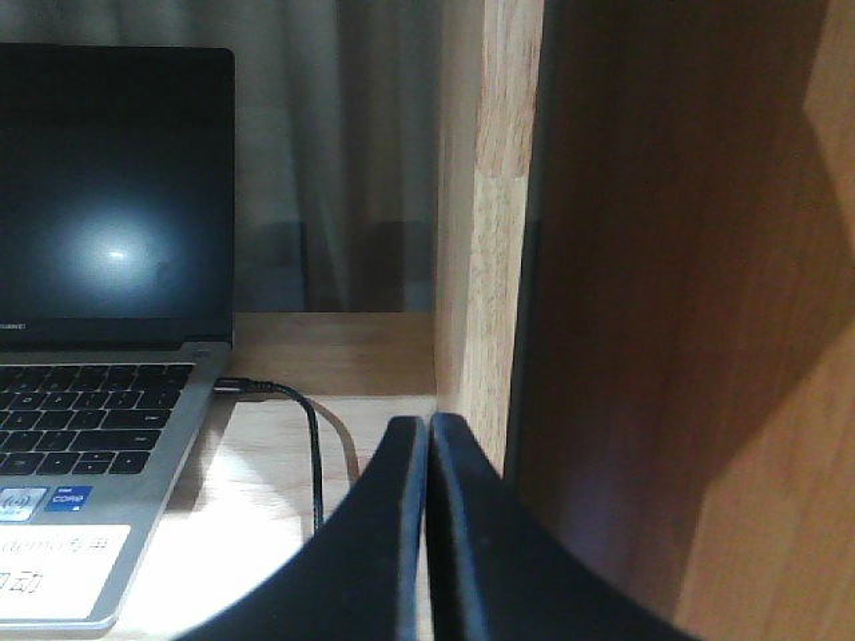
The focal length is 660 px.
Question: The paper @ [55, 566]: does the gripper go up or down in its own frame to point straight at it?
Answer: down

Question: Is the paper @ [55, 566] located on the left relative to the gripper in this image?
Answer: Yes.

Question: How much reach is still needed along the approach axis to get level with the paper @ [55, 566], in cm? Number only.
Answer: 14.7

